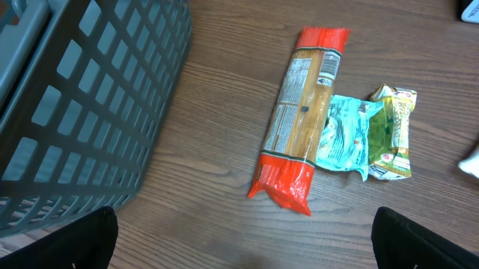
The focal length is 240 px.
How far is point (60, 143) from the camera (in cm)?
17.6
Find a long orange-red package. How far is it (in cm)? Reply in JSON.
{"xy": [285, 168], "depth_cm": 32.5}
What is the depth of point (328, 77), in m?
0.356
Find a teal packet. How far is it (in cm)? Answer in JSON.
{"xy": [343, 148], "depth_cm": 33.8}
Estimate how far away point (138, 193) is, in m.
0.368
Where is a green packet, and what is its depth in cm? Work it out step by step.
Position in the image: (390, 165)
Opposite edges: (388, 179), (394, 87)
Size in the image = sqrt((394 - 388)^2 + (179 - 87)^2) = 92 px
Physical size ≈ 13.1 cm
Depth = focal length * physical size / size in the image = 240 * 13.1 / 92 = 34.2 cm
